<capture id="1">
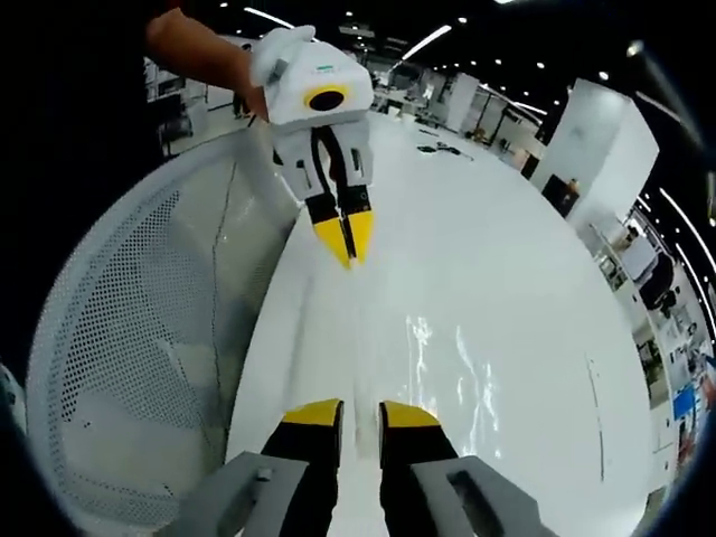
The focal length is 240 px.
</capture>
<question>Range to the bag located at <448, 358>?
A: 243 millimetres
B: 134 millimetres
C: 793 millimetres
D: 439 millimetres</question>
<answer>A</answer>
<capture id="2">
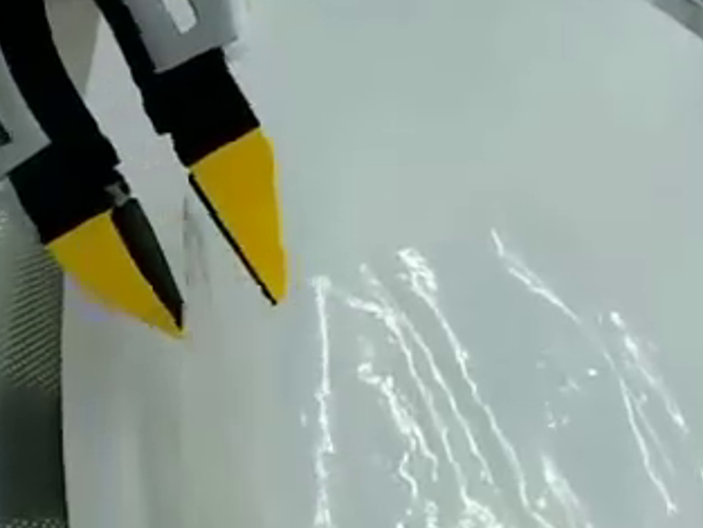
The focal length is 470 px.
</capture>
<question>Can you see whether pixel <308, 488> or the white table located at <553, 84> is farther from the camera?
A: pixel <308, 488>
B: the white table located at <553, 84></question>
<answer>B</answer>
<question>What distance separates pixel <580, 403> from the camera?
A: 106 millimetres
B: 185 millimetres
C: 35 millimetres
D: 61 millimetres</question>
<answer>B</answer>
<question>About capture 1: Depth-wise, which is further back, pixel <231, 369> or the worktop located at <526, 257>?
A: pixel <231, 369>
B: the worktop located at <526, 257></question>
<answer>B</answer>
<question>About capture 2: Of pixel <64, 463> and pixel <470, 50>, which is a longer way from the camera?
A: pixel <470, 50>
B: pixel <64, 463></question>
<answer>A</answer>
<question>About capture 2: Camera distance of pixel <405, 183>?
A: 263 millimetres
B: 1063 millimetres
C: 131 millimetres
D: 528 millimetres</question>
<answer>A</answer>
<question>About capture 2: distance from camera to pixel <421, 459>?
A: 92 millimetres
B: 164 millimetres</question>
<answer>B</answer>
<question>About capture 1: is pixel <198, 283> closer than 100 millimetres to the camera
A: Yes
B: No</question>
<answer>B</answer>
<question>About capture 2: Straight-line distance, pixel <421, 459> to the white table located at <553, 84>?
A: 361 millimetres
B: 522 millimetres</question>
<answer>A</answer>
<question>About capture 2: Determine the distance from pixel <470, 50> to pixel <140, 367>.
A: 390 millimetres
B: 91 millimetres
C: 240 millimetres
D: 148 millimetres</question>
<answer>A</answer>
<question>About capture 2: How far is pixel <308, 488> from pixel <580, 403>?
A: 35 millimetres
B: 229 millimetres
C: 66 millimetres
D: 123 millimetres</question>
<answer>D</answer>
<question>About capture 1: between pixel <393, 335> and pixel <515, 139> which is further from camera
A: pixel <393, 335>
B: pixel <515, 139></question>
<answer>B</answer>
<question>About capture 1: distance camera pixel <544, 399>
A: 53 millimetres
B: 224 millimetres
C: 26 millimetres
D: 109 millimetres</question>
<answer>B</answer>
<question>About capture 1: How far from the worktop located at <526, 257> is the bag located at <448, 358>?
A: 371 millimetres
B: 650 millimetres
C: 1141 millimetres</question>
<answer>A</answer>
